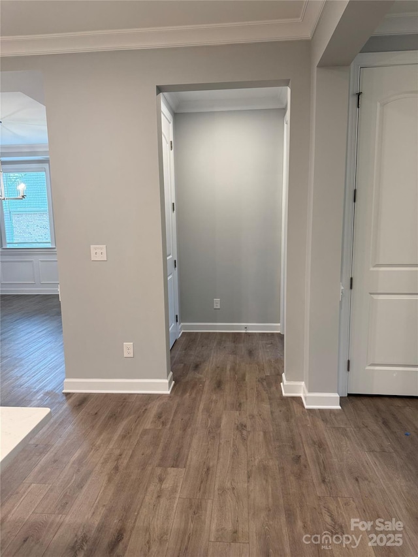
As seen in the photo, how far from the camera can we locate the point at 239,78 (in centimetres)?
247

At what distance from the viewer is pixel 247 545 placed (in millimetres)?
1482

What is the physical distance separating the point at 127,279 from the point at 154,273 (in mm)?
226

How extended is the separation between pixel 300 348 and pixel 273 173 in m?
2.20

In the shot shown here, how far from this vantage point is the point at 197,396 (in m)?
2.77

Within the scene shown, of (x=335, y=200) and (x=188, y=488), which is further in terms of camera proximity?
(x=335, y=200)

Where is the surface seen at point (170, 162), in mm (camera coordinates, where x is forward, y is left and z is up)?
(3773, 422, 1263)

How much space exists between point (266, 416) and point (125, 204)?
1873 millimetres

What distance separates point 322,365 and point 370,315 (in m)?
0.54

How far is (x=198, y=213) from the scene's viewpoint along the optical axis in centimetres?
414

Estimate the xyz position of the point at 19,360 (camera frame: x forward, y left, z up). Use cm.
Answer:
(363, 198, -86)

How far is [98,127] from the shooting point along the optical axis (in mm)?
2588

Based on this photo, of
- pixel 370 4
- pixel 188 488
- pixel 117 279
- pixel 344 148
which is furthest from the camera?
pixel 117 279

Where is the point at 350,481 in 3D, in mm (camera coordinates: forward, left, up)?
(1840, -749, -1076)

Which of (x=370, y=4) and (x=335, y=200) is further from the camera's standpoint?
(x=335, y=200)

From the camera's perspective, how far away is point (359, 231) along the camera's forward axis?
254 centimetres

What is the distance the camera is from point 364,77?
240 centimetres

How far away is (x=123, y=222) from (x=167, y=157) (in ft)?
4.38

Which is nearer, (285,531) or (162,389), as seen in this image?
(285,531)

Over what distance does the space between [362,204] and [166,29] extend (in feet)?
6.00

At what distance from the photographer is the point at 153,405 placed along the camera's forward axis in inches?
105

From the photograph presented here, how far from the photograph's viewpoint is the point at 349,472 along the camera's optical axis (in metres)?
1.91

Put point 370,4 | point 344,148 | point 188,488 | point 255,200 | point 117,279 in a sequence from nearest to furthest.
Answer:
point 370,4 → point 188,488 → point 344,148 → point 117,279 → point 255,200
